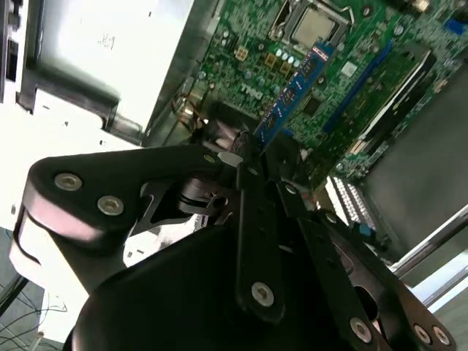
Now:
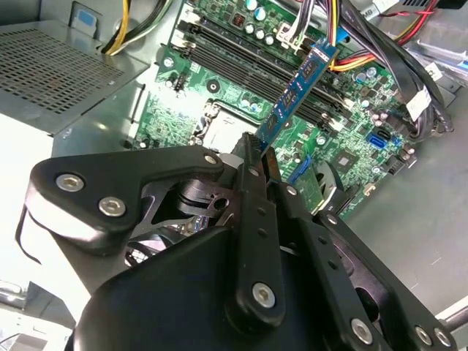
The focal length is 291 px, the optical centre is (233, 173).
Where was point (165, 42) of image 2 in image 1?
out of view
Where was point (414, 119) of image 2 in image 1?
out of view
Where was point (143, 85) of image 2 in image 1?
out of view
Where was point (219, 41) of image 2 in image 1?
out of view
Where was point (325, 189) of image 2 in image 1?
[415, 58]
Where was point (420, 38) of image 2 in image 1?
out of view
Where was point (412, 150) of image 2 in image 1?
out of view
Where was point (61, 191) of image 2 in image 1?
on the gripper
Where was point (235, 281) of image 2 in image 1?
on the gripper
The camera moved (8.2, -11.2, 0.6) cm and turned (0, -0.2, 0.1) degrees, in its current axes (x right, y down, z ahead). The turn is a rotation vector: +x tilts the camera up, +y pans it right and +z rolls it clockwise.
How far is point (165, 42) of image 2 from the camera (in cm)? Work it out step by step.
Match in image 1: out of view, so can't triangulate
Depth by eye: about 25.2 cm
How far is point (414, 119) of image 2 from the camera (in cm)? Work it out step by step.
Match in image 1: out of view, so can't triangulate
Depth by eye: about 18.3 cm
